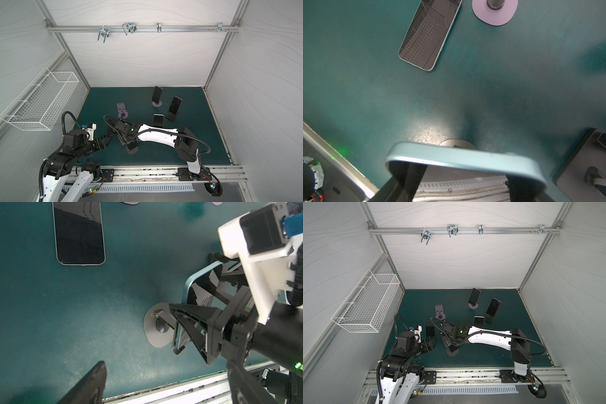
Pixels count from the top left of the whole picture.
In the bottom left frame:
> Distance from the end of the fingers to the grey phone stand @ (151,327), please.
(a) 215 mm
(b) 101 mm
(a) 215 mm
